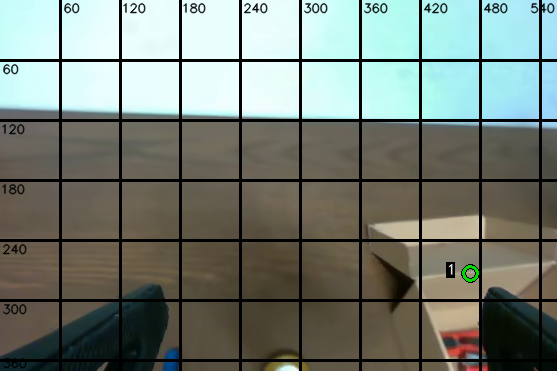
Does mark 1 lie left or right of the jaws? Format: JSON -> {"result": "right"}
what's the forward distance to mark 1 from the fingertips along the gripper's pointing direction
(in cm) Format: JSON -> {"result_cm": 22.7}
